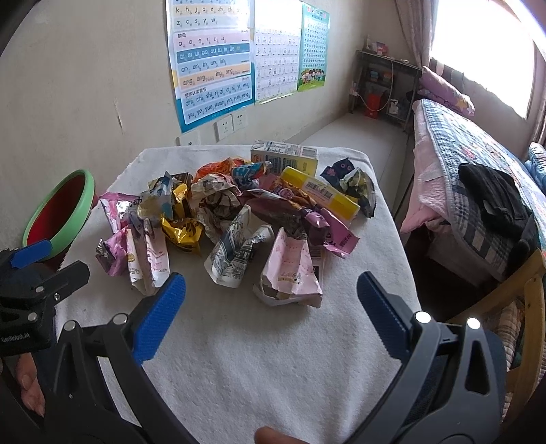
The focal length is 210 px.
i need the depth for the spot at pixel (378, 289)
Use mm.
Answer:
roughly 82 millimetres
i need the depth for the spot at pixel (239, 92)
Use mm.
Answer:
roughly 752 millimetres
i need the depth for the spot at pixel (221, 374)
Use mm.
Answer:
roughly 156 millimetres
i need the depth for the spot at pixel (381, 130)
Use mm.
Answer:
roughly 1684 millimetres
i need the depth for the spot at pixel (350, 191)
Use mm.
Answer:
roughly 314 millimetres
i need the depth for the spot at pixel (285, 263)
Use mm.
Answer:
roughly 206 millimetres
